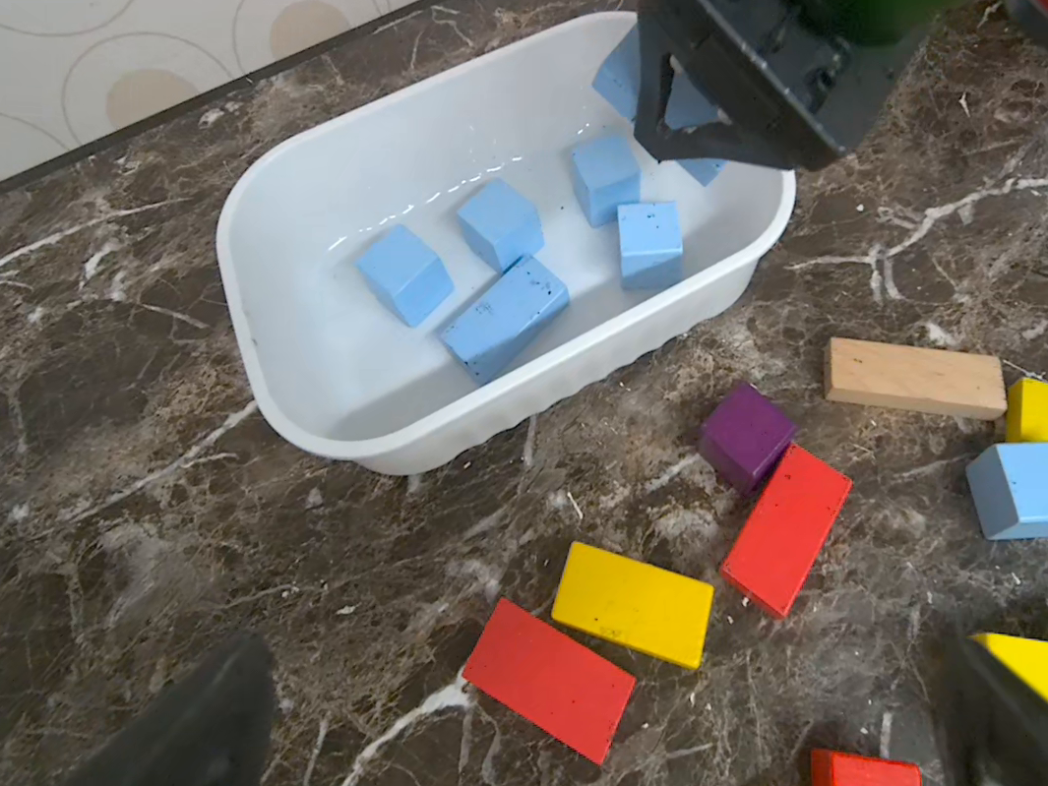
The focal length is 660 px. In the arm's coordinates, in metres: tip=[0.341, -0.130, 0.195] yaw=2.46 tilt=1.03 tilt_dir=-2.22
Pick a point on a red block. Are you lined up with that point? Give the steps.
Red block: pixel (551, 679)
Going straight down, the gripper lands at: (636, 711)
Offset right in the image: about -0.031 m
Offset up in the image: about 0.010 m
Image right, in the arm's axes = (cos(yaw), sin(yaw)) = (cos(2.46), sin(2.46)) = (-0.777, 0.630)
Image up, in the arm's axes = (-sin(yaw), cos(yaw)) = (-0.630, -0.777)
Move = offset right * image right + offset up * image up = -0.031 * (-0.777, 0.630) + 0.010 * (-0.630, -0.777) = (0.018, -0.027) m
Goal = tip + move = (0.341, -0.130) + (0.018, -0.027) = (0.359, -0.157) m
Distance to move = sqrt(0.018^2 + (-0.027)^2) = 0.032 m
Lined up (within 0.02 m)? 0.032 >= 0.02, so no
